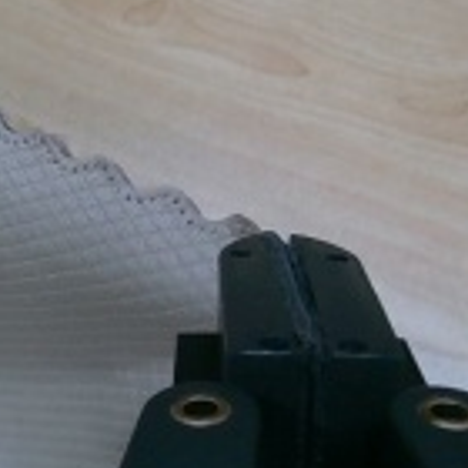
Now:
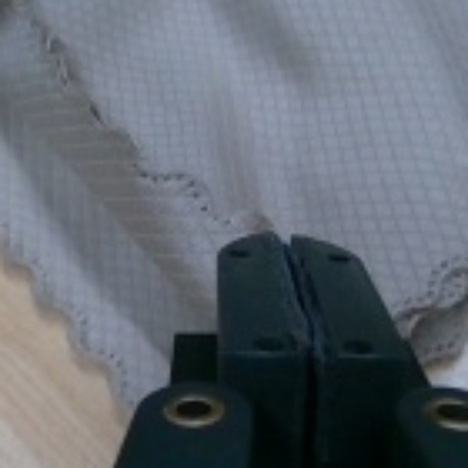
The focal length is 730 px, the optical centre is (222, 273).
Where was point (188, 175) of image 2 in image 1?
moved
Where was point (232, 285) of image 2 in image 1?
on the gripper
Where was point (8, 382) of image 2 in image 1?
out of view
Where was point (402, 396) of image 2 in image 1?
on the gripper
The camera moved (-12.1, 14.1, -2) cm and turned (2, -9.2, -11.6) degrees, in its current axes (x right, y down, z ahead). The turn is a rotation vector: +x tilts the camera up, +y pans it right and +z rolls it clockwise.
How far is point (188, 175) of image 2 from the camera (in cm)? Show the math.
Same point in image 1: it moved, so can't triangulate
Estimated depth ≈ 13.9 cm
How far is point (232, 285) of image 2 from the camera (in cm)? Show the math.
Same point in image 1: it moves with the camera, so can't triangulate
Estimated depth ≈ 8.8 cm
